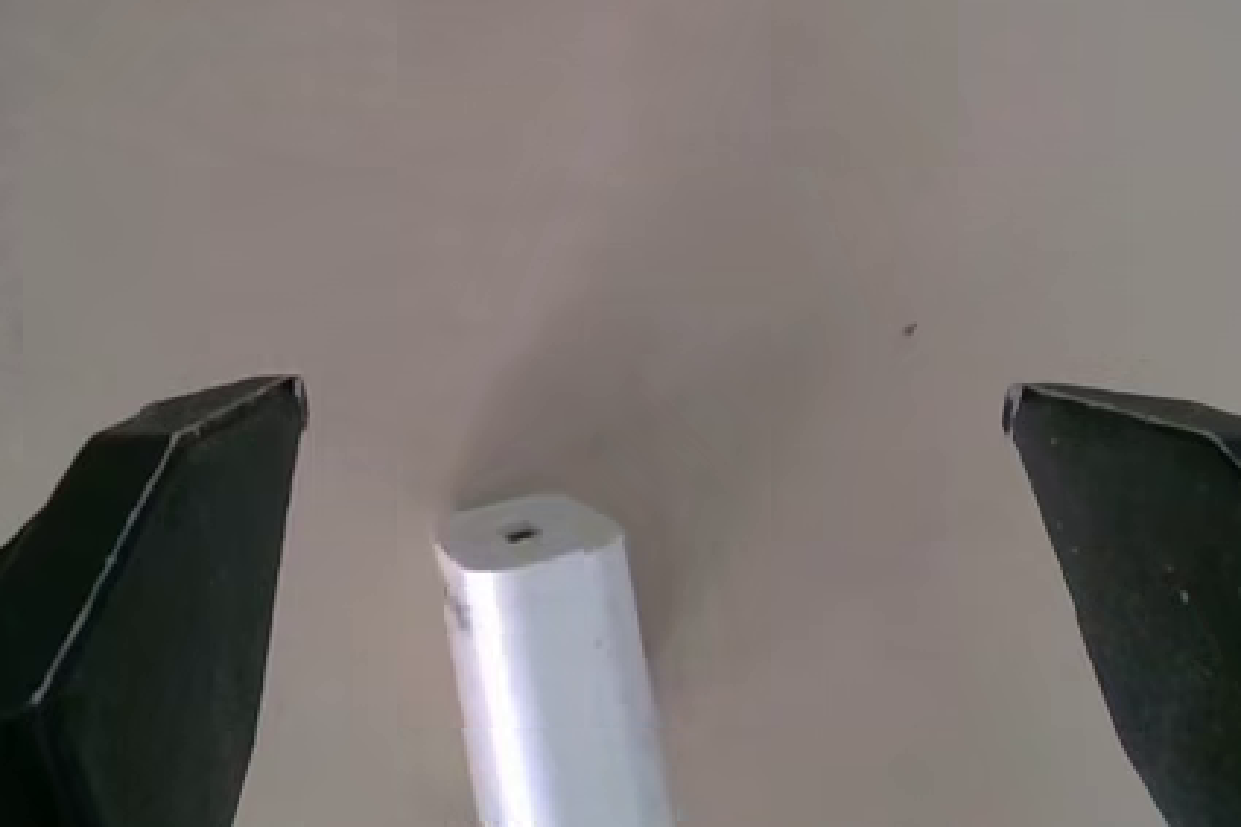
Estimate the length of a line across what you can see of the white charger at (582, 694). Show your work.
True span ~ 2.9 cm
Edges: (463, 712), (650, 684)
Span in the image = sqrt((650 - 463)**2 + (712 - 684)**2) = 189 px
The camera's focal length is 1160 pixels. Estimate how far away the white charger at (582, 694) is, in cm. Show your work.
Depth = focal length * true span / span in the image = 1160 * 2.9 / 189 = 17.8 cm
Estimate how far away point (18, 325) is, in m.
0.17
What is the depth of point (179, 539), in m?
0.07
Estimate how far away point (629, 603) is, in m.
0.17
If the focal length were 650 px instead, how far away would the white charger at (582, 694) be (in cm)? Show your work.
Depth = focal length * true span / span in the image = 650 * 2.9 / 189 = 10.0 cm
